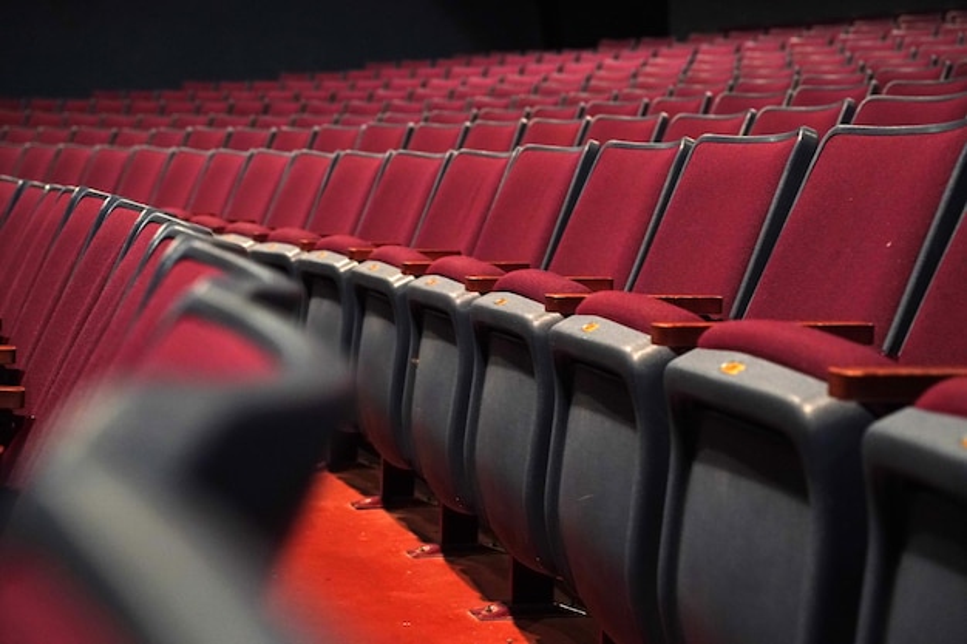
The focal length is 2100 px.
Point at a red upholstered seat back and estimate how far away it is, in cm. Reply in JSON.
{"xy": [720, 215], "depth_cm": 489.5}
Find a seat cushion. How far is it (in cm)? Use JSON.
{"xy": [791, 346], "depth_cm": 341.8}
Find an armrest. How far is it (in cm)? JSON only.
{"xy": [697, 328], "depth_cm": 381.2}
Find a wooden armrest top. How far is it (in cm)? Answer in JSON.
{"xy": [694, 303], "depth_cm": 443.3}
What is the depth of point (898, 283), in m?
4.129
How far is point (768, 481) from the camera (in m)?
3.392
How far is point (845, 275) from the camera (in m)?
4.294
